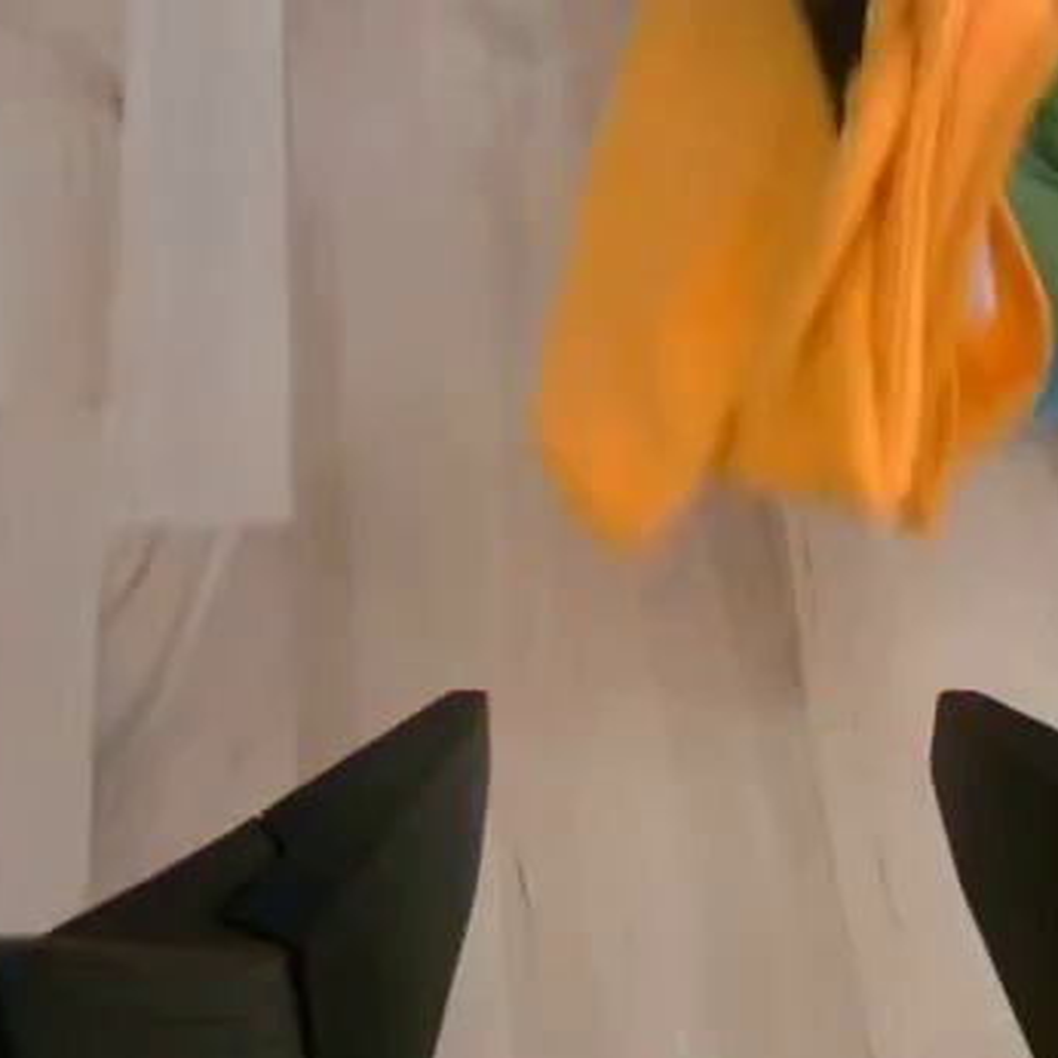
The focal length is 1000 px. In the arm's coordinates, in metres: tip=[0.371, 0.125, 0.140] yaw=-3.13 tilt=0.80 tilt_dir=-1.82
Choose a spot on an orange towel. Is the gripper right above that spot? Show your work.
Orange towel: at (746, 240)
Spot straight below the gripper: (513, 873)
Offset right in the picture ≈ 0.017 m
Offset up in the picture ≈ 0.096 m
Picture right, in the arm's axes = (cos(yaw), sin(yaw)) = (cos(-3.13), sin(-3.13)) = (-1.000, -0.012)
Picture up, in the arm's axes = (-sin(yaw), cos(yaw)) = (0.012, -1.000)
Move = offset right × picture right + offset up × picture up = 0.017 × (-1.000, -0.012) + 0.096 × (0.012, -1.000) = (-0.016, -0.096) m
New position = tip + move = (0.371, 0.125) + (-0.016, -0.096) = (0.355, 0.029) m
Length of the move = √((-0.016)² + (-0.096)²) = 0.097 m
Lined up (within 0.02 m)? 0.097 ≥ 0.02, so no
